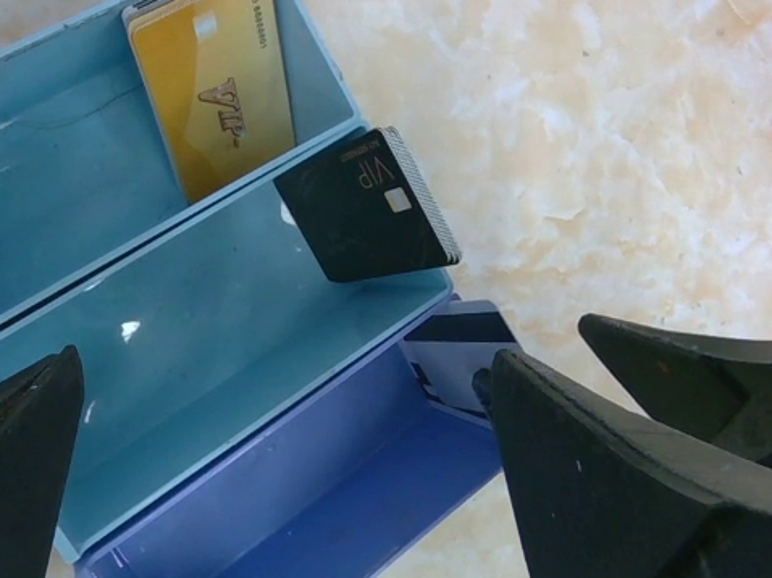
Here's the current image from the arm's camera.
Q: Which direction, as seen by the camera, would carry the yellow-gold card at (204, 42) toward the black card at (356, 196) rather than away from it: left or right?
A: Right.
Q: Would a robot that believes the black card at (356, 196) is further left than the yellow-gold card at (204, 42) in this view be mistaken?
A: Yes.
